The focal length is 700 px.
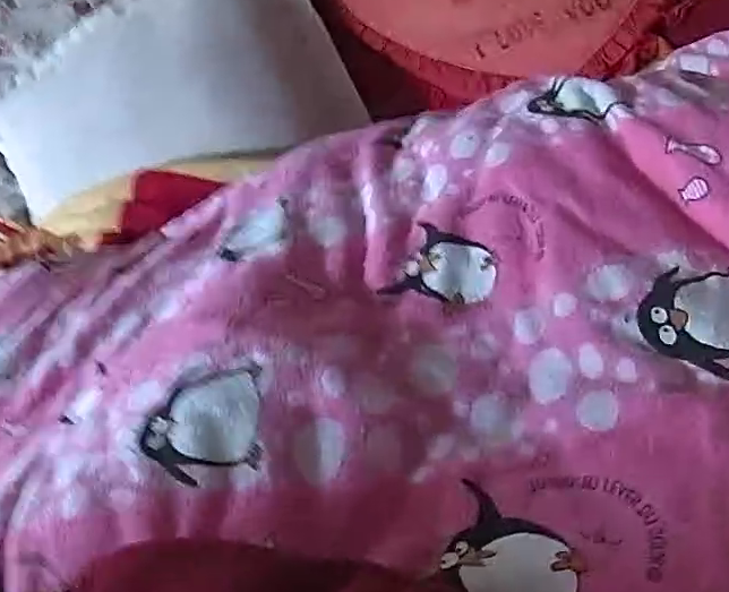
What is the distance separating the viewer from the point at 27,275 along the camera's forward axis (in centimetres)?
46.8

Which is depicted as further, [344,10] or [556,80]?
[344,10]

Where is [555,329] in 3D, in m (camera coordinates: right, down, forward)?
(0.066, 0.008, 0.235)

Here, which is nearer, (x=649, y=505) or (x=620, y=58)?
(x=649, y=505)

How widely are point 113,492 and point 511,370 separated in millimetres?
146

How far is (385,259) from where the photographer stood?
0.992 feet

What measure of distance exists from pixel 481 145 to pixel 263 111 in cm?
33.4

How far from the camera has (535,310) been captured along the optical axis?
0.807 ft

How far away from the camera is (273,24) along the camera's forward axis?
2.032 ft

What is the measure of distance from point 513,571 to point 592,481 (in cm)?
3.5

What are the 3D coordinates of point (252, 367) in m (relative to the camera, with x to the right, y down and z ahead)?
(-0.041, 0.026, 0.250)

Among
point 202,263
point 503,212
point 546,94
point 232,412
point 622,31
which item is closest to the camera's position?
point 232,412

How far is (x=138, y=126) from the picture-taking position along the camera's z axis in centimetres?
61.7

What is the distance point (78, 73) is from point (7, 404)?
0.426 metres

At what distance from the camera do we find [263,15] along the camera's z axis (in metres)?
0.618

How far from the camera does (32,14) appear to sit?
2.313 ft

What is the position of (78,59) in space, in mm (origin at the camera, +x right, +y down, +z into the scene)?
(-273, -261, 661)

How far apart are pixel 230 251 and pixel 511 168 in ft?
0.479

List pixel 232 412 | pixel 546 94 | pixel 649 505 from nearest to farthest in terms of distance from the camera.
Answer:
pixel 649 505 < pixel 232 412 < pixel 546 94

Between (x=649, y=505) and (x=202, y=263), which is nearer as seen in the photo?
(x=649, y=505)

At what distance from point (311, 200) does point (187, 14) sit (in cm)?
36.1

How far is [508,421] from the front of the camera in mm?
221

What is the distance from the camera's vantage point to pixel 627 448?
188 millimetres
